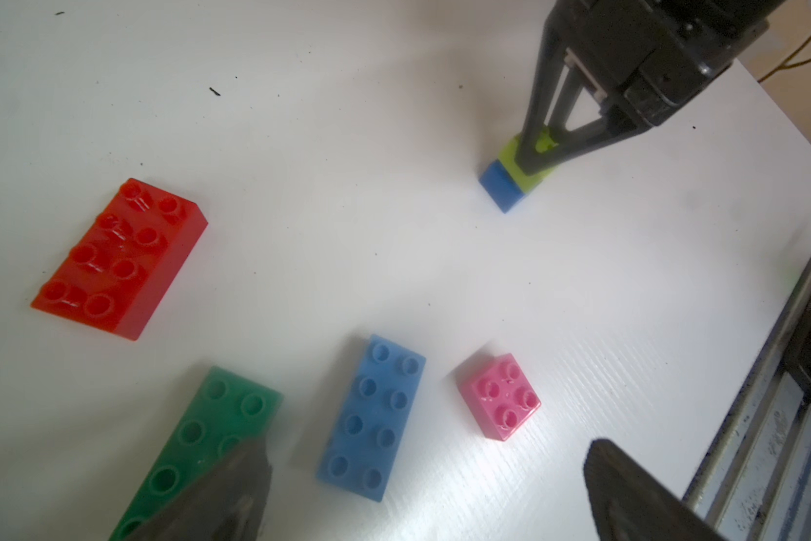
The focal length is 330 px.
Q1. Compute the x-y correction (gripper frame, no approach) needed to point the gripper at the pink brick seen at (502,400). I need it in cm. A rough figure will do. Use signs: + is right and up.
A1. (4, -5)

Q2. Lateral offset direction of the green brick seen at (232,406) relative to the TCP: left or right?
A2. left

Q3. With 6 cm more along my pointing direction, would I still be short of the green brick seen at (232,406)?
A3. nope

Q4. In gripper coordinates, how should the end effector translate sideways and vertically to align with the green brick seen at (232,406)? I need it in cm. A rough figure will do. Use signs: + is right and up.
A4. (-8, -2)

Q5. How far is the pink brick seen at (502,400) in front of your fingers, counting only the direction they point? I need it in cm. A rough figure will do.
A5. 7

